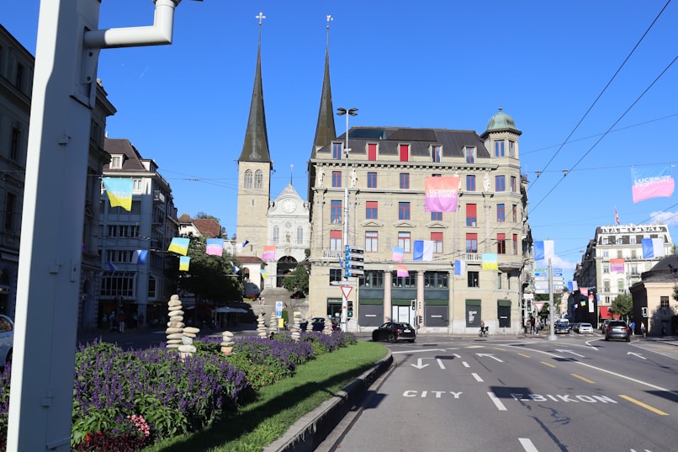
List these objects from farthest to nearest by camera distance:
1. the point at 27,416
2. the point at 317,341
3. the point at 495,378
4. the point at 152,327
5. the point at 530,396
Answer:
the point at 152,327 → the point at 317,341 → the point at 495,378 → the point at 530,396 → the point at 27,416

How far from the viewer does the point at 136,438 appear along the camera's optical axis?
20.7ft

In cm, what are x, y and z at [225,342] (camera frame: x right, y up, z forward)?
(-243, -248, 1332)

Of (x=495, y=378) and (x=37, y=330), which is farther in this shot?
(x=495, y=378)

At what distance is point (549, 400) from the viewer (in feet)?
43.5

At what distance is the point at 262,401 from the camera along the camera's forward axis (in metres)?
9.72

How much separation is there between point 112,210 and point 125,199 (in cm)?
3365

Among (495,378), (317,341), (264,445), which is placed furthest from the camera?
(317,341)

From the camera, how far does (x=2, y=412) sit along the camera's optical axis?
20.7 ft

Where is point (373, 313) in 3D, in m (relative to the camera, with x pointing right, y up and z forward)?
(3.34, -8.55, 60.75)

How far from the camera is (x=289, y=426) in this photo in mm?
7801

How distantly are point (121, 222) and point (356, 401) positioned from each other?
55.5 meters

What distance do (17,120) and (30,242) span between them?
35782mm

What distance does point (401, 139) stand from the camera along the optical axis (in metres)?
64.6

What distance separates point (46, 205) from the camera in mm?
4016

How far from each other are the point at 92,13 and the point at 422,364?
20707 millimetres

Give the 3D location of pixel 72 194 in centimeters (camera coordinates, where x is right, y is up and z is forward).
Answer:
(-177, 21, 418)

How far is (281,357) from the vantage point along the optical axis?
14.5 m

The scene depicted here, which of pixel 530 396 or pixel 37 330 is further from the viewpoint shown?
pixel 530 396

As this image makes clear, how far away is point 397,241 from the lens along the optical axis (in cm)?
6169

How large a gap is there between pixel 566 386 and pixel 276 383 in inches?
313

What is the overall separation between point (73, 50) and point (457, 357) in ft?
83.0

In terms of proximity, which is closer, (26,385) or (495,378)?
(26,385)
